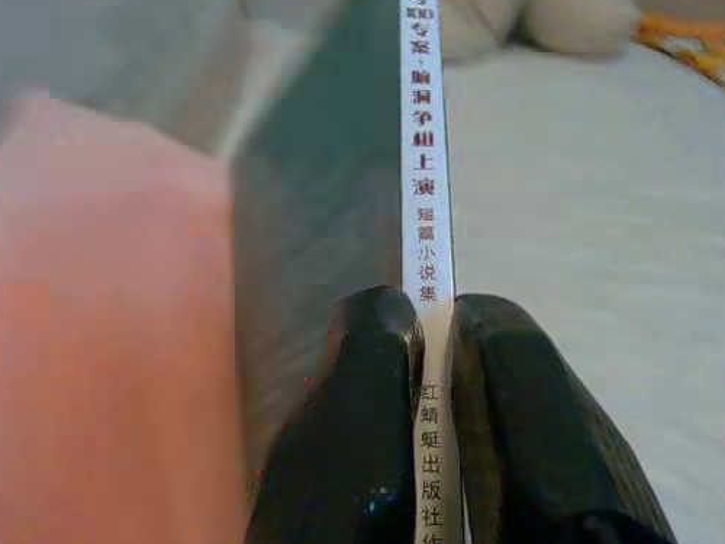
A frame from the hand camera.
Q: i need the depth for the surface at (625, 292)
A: 0.498 m
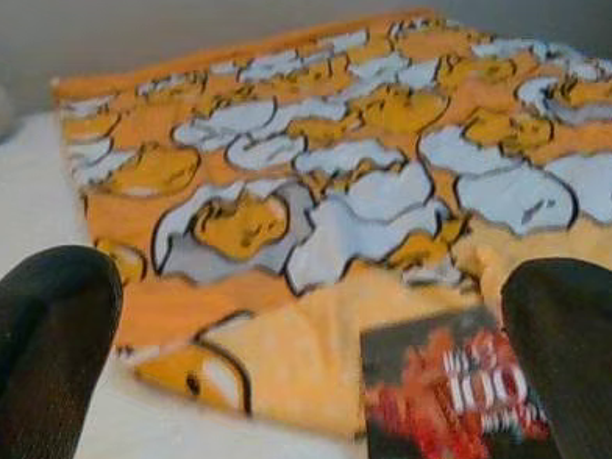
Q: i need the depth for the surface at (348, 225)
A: 0.618 m
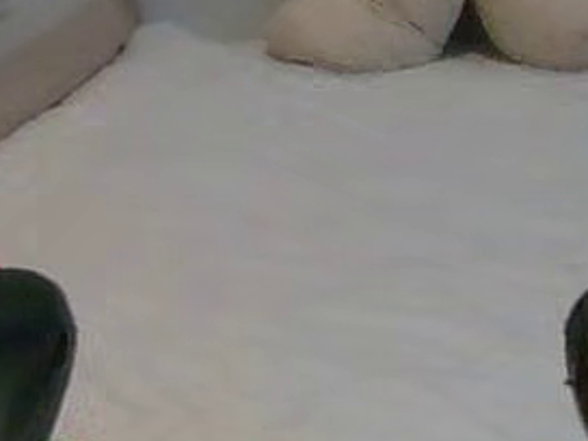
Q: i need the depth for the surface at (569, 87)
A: 1.073 m
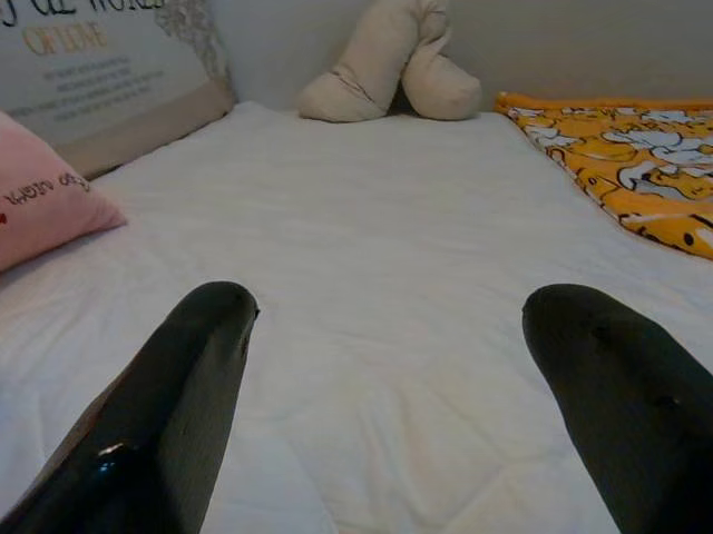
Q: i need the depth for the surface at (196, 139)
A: 0.971 m
